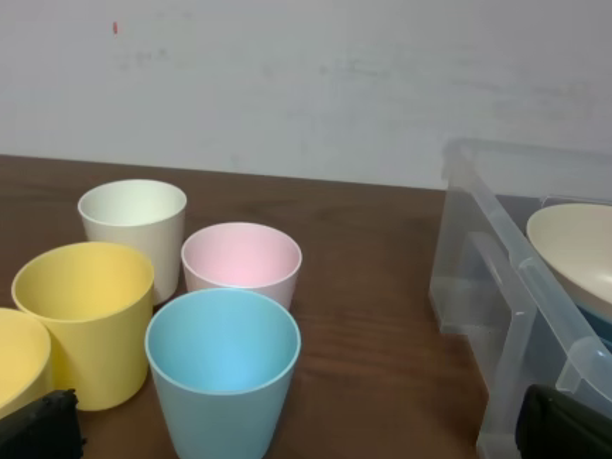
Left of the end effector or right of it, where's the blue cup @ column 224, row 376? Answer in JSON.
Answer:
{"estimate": "left"}
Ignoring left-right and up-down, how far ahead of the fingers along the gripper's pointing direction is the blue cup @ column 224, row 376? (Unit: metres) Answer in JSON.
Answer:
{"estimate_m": 0.150}
